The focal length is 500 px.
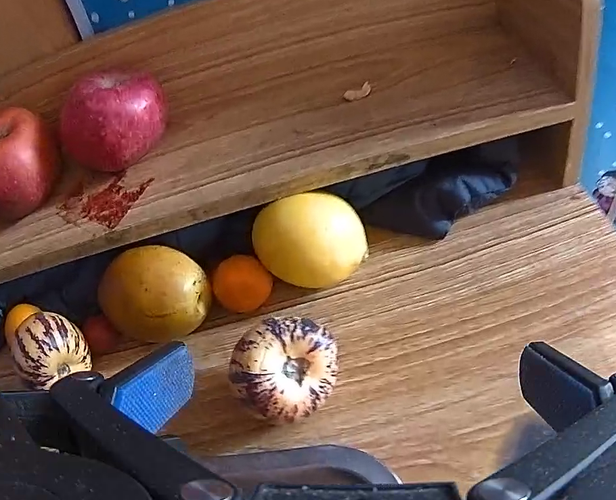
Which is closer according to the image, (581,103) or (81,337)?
(581,103)

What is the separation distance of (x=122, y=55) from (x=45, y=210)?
112mm

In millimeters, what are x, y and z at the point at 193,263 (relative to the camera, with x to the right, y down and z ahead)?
(-64, 8, 279)

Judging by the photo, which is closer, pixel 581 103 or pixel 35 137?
pixel 581 103

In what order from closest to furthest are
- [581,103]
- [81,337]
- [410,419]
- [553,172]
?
[410,419], [581,103], [81,337], [553,172]

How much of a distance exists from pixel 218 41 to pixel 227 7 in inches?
0.92

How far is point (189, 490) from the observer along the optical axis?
59 mm

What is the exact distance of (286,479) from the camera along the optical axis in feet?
0.71

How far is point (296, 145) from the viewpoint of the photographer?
278 mm

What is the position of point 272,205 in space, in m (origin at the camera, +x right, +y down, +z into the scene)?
(-0.019, -0.024, 0.273)

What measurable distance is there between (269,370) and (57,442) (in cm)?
13.9

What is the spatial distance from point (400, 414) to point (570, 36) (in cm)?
22.0

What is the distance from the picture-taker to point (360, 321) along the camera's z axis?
275 millimetres

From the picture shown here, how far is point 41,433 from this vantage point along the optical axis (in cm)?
8.3

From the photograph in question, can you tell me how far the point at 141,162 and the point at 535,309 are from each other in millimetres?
248

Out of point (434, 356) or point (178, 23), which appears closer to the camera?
point (434, 356)

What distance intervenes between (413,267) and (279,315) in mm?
82

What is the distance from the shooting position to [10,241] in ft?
0.94

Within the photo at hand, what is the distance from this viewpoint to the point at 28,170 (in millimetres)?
274

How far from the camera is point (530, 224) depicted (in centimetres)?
29.0

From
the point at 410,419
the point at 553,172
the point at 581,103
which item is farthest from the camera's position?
the point at 553,172

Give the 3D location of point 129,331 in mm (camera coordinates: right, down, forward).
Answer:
(-104, 47, 279)

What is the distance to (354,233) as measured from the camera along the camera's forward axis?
0.891 ft
